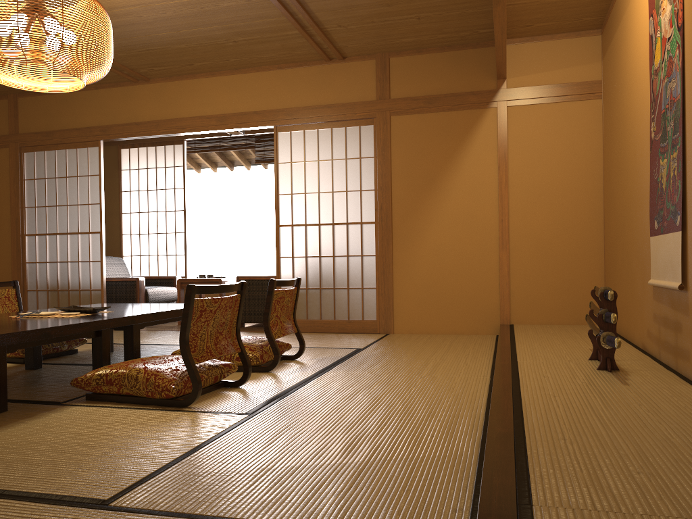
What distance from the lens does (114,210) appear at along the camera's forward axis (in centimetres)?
802

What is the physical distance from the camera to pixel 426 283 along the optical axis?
207 inches

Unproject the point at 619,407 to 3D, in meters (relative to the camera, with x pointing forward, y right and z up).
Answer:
(2.14, 0.98, -0.48)

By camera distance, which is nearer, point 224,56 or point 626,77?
point 626,77

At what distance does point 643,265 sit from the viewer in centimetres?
350

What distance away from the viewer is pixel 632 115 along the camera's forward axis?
3724mm

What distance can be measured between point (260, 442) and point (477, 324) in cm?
338

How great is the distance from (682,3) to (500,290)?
2.80m

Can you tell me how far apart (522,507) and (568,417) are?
818 mm

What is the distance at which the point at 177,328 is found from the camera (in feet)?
20.1

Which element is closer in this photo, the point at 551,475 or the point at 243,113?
the point at 551,475

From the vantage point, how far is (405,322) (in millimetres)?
5318

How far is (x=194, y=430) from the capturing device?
2.27 meters

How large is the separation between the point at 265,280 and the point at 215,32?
2.37m

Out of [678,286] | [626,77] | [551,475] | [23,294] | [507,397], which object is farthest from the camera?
[23,294]

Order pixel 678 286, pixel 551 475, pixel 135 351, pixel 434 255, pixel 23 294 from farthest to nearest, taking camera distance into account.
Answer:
pixel 23 294 > pixel 434 255 > pixel 135 351 > pixel 678 286 > pixel 551 475

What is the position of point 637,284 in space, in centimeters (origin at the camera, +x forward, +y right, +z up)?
(366, 178, -8)

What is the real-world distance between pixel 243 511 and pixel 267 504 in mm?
71

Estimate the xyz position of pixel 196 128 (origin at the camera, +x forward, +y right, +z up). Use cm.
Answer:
(582, -145, 139)

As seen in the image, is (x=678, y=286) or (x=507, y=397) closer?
(x=507, y=397)

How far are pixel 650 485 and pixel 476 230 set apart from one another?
387cm

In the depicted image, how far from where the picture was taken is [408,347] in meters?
4.48

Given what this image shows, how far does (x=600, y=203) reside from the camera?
489cm
